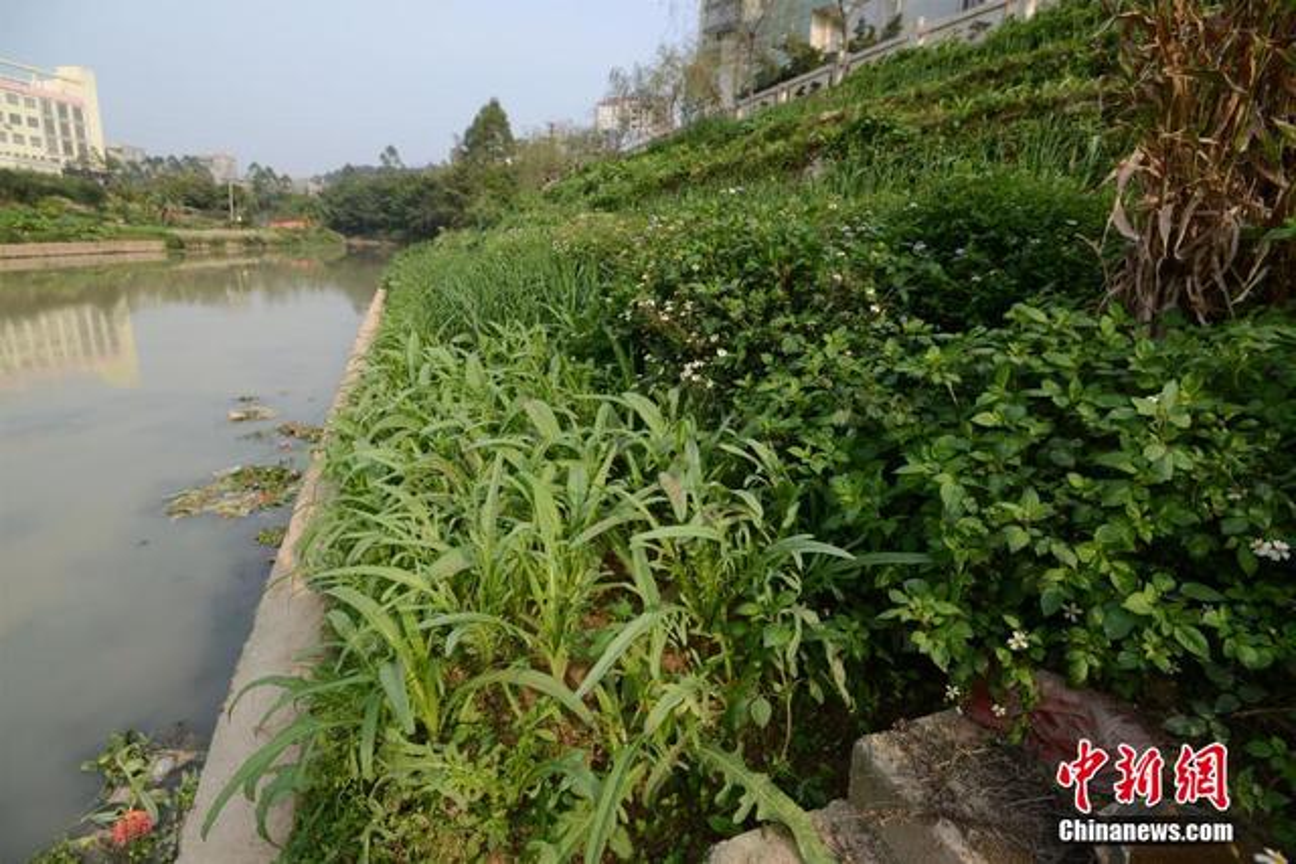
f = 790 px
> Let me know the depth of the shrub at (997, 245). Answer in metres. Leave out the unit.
5.0
